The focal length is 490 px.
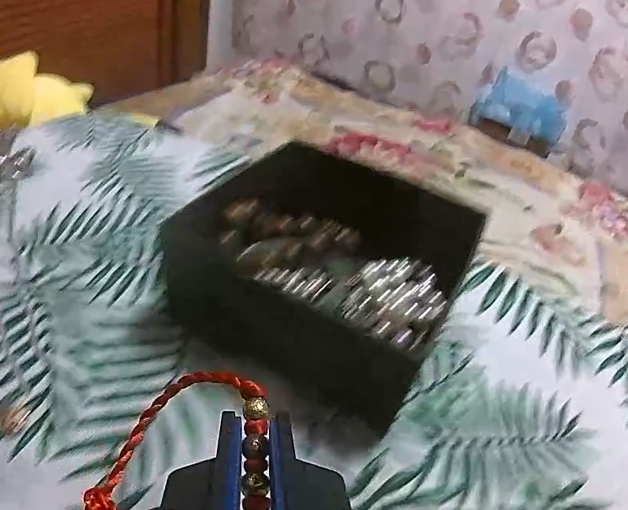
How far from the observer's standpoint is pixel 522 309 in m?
0.288

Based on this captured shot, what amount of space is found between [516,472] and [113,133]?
0.410 metres

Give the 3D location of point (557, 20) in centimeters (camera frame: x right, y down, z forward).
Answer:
(98.6, -94.5, 160.5)

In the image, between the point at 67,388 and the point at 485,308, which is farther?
the point at 485,308

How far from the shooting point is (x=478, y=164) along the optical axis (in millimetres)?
1200

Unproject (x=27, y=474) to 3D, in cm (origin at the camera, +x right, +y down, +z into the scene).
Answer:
(-11.6, 8.8, 15.9)

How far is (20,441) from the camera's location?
0.169 metres

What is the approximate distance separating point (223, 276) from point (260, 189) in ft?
0.292

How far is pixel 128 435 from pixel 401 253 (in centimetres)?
18.7

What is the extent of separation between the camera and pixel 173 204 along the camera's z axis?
1.069ft

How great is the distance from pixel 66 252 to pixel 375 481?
0.720 feet

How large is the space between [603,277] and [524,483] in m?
0.876

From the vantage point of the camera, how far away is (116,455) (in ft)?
0.574

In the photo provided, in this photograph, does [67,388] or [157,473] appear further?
[67,388]

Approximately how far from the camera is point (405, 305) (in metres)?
0.249

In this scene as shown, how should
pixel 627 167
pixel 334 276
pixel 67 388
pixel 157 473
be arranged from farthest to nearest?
pixel 627 167 > pixel 334 276 > pixel 67 388 > pixel 157 473

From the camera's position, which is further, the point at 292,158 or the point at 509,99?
the point at 509,99

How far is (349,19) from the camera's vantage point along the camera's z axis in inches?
76.91

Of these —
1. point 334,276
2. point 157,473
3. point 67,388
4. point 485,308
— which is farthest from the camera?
point 485,308

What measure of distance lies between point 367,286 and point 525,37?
6.246 ft

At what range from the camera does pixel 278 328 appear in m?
0.200

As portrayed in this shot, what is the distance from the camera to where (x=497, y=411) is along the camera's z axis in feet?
0.732

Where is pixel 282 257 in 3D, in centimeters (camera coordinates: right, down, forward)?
(-1.7, 0.1, 26.4)
